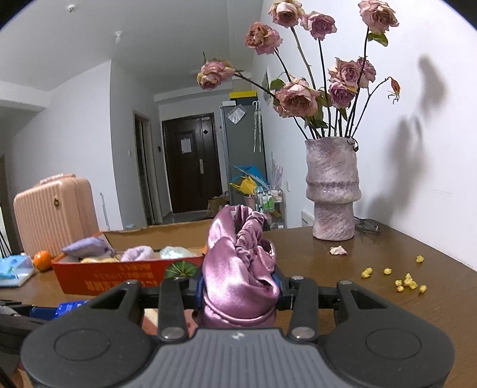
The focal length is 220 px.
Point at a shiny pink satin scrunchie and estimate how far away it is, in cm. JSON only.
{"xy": [241, 291], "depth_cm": 9.7}
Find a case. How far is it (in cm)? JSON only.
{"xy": [55, 214], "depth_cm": 47.4}
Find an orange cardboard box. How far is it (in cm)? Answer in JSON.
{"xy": [77, 278], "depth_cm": 32.5}
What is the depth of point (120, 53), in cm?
209.4
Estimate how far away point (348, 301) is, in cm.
7.3
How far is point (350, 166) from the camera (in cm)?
44.6
